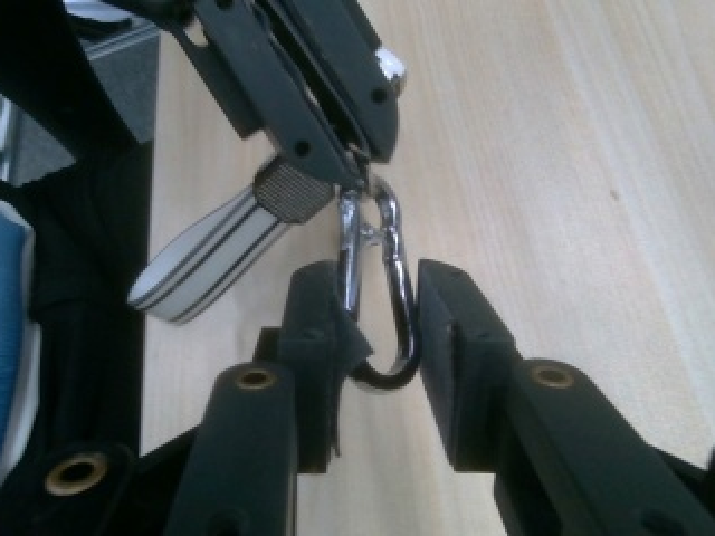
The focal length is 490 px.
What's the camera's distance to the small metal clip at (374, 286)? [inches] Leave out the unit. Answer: 7.2
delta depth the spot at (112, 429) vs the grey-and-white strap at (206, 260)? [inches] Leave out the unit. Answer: 4.2
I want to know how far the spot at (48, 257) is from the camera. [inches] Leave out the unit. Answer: 10.3
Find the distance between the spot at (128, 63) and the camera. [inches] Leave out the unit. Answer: 49.4
